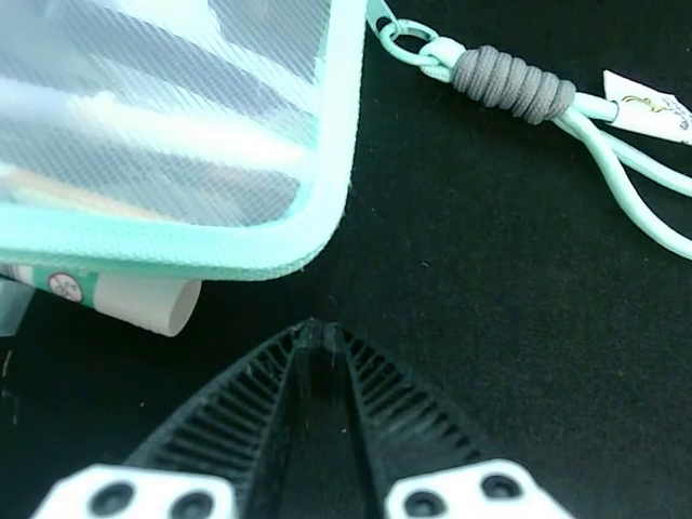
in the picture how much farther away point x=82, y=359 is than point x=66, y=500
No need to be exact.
It's 10 cm farther away.
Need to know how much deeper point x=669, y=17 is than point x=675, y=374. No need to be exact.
3 cm more distance.
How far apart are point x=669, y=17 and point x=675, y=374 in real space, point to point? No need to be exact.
I get 15 cm.
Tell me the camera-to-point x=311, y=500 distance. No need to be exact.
Roughly 16 cm from the viewpoint.
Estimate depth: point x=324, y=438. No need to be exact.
It's roughly 16 cm from the lens.
